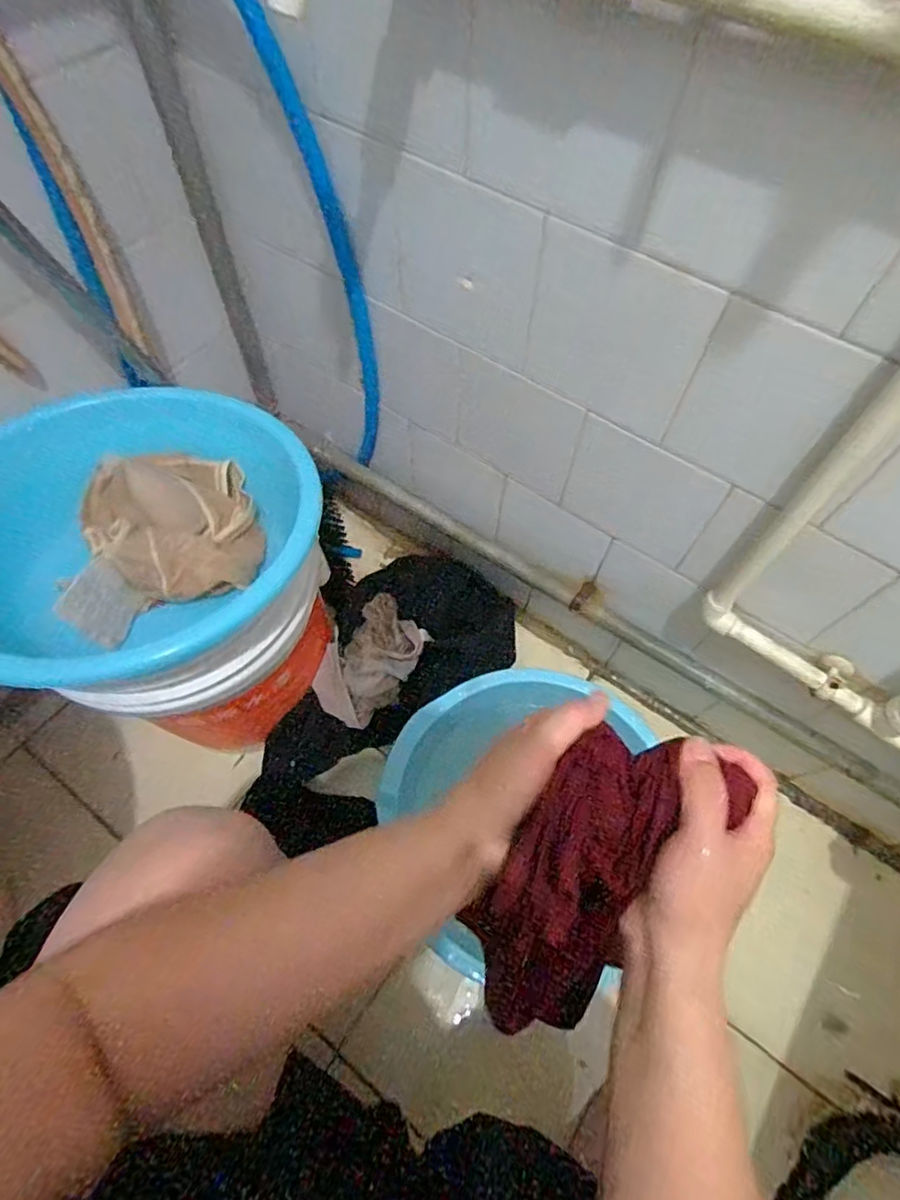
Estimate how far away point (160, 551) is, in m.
0.55
